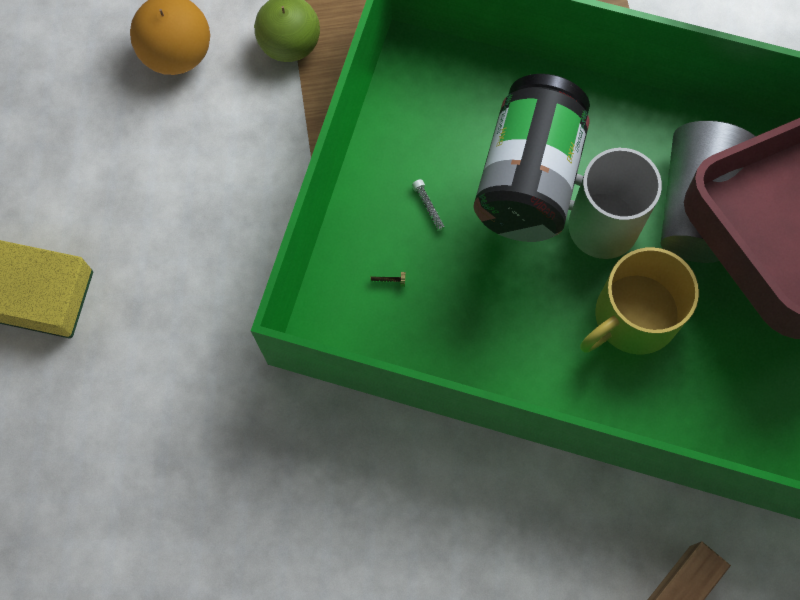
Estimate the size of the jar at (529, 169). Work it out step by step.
Physical size ≈ 14.9 cm
Edges: (513, 238), (553, 75)
Size in the image = √((553 - 513)² + (238 - 75)²) = 168 px
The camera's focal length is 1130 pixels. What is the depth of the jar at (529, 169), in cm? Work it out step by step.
Distance from the camera = focal length × physical size / size in the image = 1130 × 14.9 / 168 = 100.2 cm
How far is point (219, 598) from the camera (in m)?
1.026
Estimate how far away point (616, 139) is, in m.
1.151
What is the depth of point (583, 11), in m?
1.078
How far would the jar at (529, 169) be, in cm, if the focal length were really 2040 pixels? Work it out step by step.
Distance from the camera = focal length × physical size / size in the image = 2040 × 14.9 / 168 = 180.9 cm
